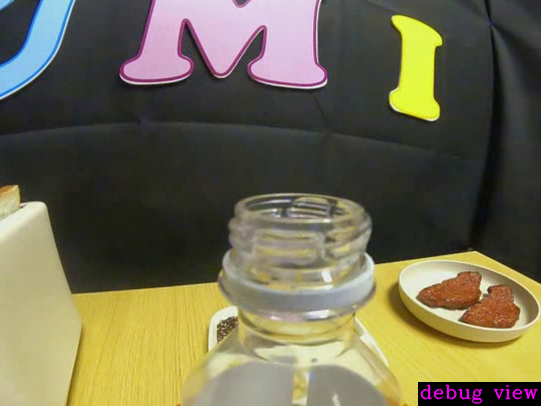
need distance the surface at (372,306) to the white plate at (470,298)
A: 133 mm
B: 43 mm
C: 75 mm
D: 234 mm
A: 133 mm
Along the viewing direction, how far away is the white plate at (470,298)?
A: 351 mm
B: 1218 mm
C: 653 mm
A: 351 mm
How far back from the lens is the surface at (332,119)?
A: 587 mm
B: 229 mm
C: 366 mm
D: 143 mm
A: 587 mm
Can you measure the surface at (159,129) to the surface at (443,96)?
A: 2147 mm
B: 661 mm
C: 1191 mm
B: 661 mm
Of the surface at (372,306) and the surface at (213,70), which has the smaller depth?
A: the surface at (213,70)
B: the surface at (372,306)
B: the surface at (372,306)
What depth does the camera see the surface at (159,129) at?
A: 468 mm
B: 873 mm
A: 468 mm
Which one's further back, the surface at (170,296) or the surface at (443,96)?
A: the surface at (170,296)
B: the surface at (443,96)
B: the surface at (443,96)
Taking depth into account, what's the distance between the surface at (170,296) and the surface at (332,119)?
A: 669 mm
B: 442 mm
B: 442 mm
